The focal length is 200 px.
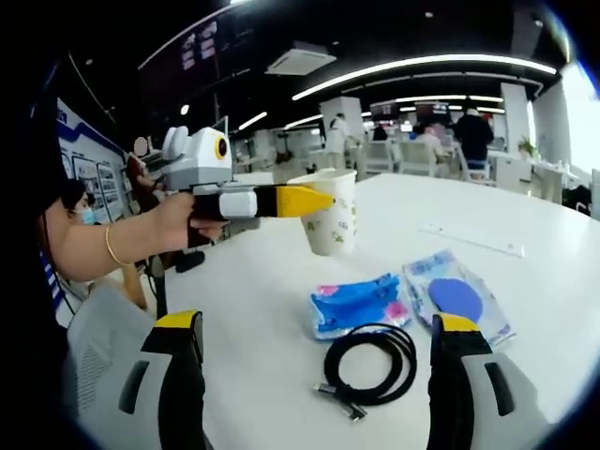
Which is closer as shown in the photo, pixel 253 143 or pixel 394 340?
pixel 394 340

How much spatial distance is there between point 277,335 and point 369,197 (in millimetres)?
610

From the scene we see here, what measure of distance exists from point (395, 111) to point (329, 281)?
137.32 inches

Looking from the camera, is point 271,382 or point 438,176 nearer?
point 271,382

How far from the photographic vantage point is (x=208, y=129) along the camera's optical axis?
0.548 ft

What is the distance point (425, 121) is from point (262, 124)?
14.888 feet

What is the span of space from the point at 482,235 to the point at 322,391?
47.2 cm

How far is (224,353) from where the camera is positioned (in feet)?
0.74

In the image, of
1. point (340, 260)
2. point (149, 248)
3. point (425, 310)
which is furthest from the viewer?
point (340, 260)

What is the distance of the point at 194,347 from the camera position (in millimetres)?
66

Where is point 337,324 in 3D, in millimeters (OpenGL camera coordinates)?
(35, -130, -243)

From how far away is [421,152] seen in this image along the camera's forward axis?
213.0 centimetres

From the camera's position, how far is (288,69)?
8.516ft

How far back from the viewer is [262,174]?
202.9cm

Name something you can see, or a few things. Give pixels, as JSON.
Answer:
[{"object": "black cable", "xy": [370, 366]}]

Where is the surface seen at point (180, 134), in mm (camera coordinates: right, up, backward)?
(-134, 95, -152)

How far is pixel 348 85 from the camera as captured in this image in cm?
459.0

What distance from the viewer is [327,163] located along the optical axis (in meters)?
3.81
